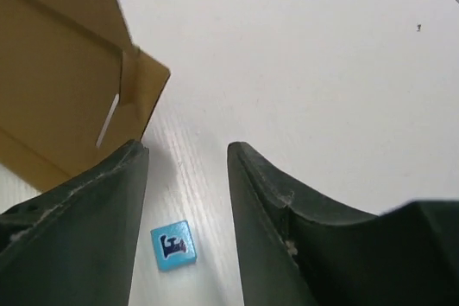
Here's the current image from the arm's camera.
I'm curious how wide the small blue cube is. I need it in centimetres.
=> 2.9 cm.
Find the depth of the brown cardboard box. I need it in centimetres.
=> 26.5 cm.
